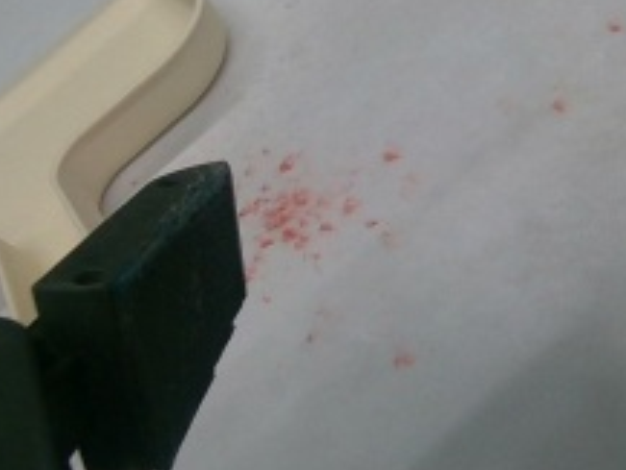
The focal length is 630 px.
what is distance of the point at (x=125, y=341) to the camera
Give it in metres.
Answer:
0.078
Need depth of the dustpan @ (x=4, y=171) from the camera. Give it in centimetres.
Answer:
24.9
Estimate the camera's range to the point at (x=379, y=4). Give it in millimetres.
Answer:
206
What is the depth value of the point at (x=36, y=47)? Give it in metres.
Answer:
0.296
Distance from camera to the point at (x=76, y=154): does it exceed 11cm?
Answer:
Yes
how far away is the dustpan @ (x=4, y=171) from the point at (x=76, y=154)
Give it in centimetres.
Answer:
6.1
